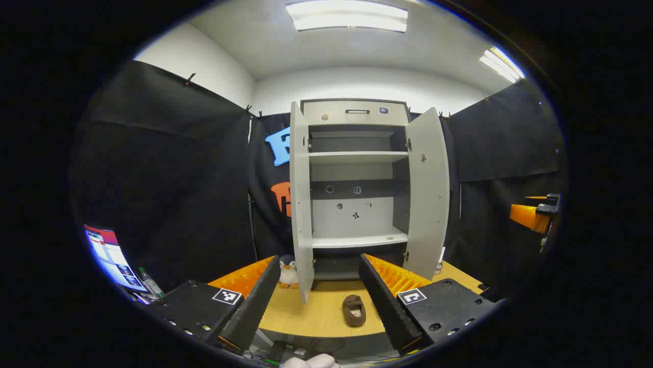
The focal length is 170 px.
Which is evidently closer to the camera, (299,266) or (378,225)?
(299,266)

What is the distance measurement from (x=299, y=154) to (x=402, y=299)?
1.498 ft

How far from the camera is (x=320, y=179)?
0.900 m

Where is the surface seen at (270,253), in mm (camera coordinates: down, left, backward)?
(607, 441, -1148)

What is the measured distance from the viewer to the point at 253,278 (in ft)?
0.312

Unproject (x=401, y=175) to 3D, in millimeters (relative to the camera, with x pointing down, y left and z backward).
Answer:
(-64, -386, -771)

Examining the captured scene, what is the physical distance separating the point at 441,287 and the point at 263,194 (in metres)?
1.209

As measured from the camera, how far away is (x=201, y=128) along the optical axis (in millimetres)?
662

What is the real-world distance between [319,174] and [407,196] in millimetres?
484

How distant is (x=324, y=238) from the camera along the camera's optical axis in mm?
735

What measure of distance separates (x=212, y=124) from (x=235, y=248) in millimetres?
924

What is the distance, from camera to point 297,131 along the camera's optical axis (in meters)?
0.433

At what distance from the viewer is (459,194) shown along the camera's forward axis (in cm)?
101.9

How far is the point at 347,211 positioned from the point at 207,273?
96.0cm

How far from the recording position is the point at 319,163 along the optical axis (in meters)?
0.898

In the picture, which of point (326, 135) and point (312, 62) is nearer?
point (326, 135)

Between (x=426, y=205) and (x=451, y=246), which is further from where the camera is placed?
(x=451, y=246)

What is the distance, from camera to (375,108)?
62.9 cm

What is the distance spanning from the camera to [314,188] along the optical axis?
2.950 feet

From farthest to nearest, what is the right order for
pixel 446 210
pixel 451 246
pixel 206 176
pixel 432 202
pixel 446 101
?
pixel 446 101 → pixel 451 246 → pixel 206 176 → pixel 432 202 → pixel 446 210

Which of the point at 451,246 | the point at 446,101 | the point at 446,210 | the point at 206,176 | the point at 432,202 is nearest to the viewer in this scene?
the point at 446,210

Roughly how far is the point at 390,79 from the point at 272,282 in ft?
7.235

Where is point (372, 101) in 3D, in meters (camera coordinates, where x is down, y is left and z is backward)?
(-0.439, -0.212, -0.633)
